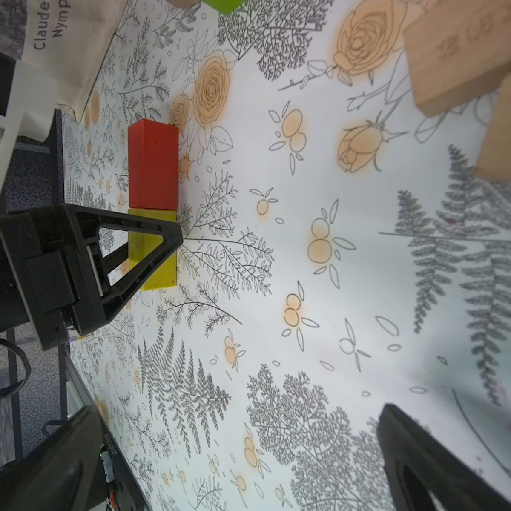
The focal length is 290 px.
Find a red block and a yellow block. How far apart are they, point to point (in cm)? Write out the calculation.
Red block: at (152, 137), depth ≈ 21.1 cm
Yellow block: at (144, 243), depth ≈ 20.6 cm
Difference across the image ≈ 7.4 cm
Depth difference = 21.1 − 20.6 = 0.5 cm
Straight-line distance = √(difference across the image² + depth difference²) = √(7.4² + 0.5²) = 7.4 cm
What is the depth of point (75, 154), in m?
0.469
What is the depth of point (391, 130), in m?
0.109
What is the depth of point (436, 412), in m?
0.103
